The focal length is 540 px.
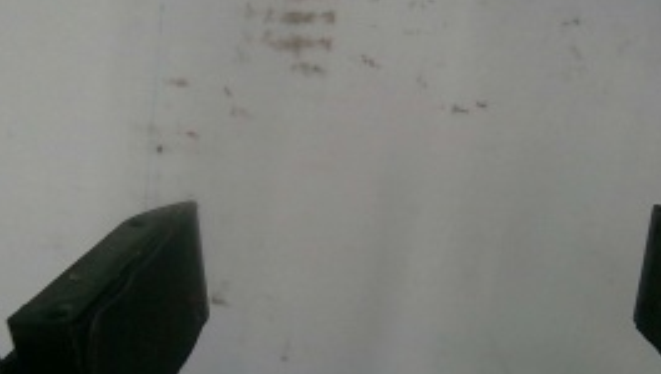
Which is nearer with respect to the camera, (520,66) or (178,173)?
(520,66)

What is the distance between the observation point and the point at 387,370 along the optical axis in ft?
0.847

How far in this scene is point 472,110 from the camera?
0.234 metres

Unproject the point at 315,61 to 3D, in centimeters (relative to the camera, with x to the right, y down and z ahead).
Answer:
(-0.6, -5.5, 23.9)

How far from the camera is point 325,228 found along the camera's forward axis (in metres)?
0.251

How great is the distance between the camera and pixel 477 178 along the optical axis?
0.239m

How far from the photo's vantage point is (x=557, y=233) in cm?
23.8

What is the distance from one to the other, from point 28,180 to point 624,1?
11.02 inches

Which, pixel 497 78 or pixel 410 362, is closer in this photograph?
pixel 497 78

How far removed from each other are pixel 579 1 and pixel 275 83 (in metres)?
0.135

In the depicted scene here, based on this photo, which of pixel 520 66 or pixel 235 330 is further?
pixel 235 330

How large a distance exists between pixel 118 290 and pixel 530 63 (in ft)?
0.673

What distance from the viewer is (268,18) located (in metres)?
0.239

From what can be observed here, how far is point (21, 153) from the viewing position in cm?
26.3

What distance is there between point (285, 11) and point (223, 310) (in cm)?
14.2

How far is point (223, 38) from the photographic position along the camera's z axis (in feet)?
0.796

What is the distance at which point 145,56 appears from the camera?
9.77 inches

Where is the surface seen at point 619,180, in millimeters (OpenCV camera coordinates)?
(128, -3, 232)

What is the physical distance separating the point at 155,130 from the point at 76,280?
0.191 metres

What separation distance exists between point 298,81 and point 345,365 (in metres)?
0.136

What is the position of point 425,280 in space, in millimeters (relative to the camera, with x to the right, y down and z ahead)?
(44, 44, 249)
